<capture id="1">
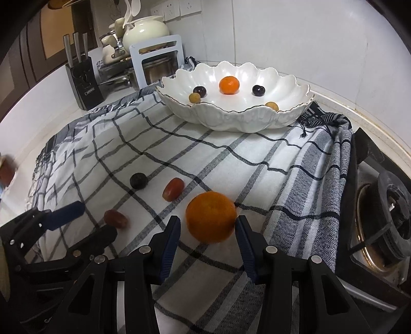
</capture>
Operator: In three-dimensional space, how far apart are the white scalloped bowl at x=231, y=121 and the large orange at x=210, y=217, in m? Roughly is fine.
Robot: Around 0.12 m
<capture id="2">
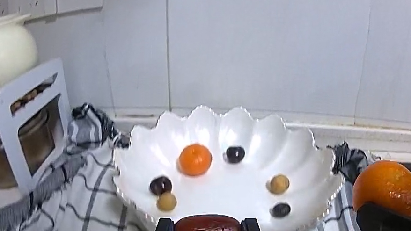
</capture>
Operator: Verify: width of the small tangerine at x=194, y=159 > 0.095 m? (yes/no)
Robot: No
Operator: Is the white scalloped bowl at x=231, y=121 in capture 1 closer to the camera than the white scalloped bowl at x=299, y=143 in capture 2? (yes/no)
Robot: Yes
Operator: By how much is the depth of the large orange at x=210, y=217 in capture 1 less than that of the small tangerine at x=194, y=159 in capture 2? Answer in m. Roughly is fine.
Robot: 0.28 m
